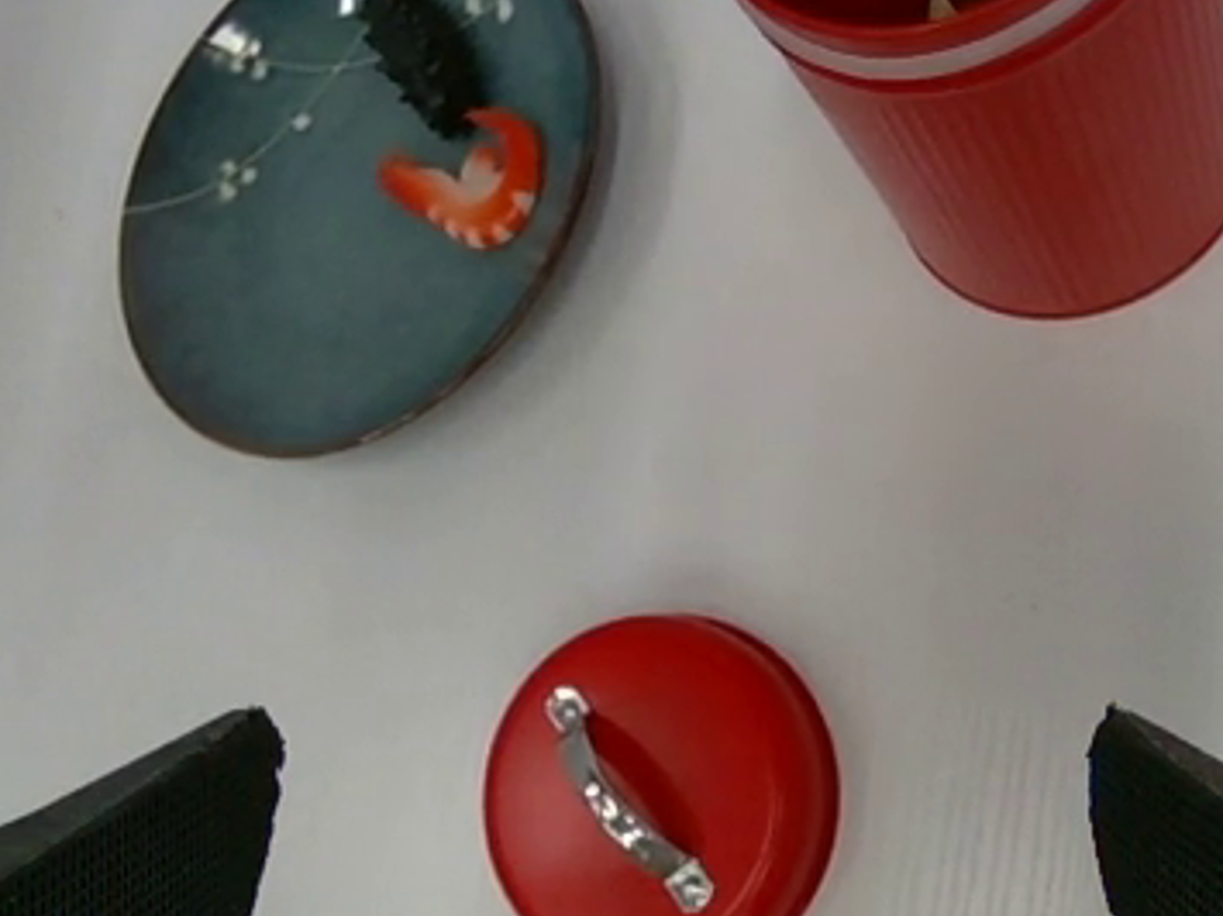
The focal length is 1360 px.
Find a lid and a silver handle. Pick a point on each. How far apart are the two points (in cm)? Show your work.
Lid: at (663, 759), depth ≈ 38.5 cm
Silver handle: at (642, 841), depth ≈ 37.0 cm
Difference in the image plane ≈ 2.1 cm
Depth difference = 38.5 - 37.0 = 1.5 cm
Total distance = √(difference in the image plane² + depth difference²) = √(2.1² + 1.5²) = 2.6 cm
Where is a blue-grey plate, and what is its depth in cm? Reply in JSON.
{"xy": [335, 259], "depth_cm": 49.7}
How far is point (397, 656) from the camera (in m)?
0.46
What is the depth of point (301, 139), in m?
0.52
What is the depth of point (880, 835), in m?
0.38
